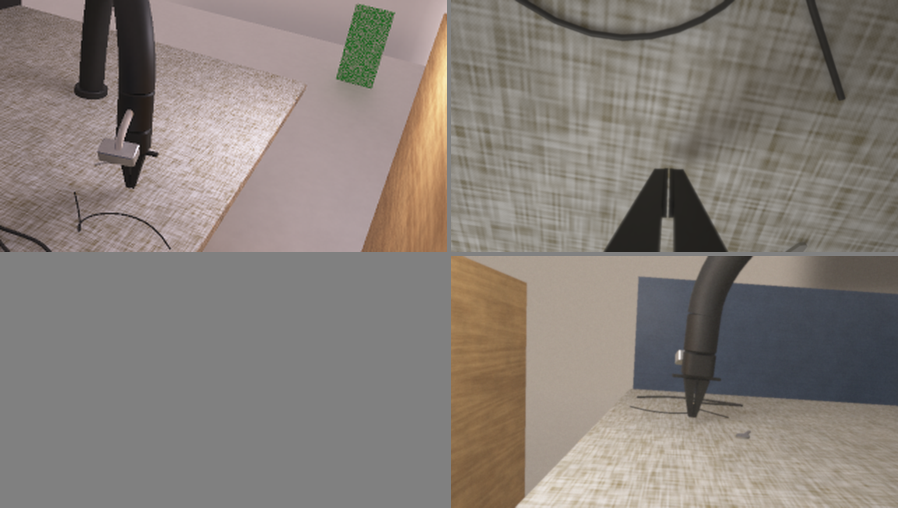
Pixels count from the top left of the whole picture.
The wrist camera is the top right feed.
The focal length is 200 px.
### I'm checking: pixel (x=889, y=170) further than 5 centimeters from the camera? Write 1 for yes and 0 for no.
1

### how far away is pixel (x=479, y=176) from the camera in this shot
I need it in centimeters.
14.1 centimeters from the camera.

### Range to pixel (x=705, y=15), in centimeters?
About 10.0 centimeters.

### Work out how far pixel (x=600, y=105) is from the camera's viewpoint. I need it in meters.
Approximately 0.120 meters.

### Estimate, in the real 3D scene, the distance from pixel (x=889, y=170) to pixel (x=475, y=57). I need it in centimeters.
Best guess: 26.0 centimeters.

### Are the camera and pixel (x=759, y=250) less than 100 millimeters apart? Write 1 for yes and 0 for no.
0

